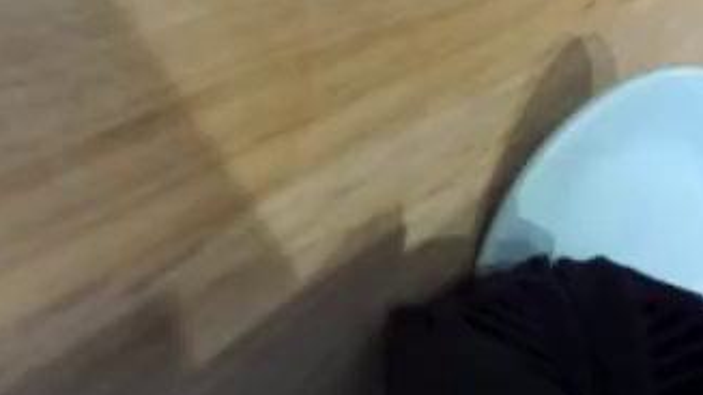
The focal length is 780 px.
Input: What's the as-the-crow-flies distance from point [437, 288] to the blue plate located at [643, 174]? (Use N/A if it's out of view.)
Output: 2.6 inches.
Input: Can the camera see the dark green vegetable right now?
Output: No.
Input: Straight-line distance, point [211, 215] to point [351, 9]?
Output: 1.5 inches.
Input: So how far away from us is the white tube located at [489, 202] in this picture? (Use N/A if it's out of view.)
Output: N/A
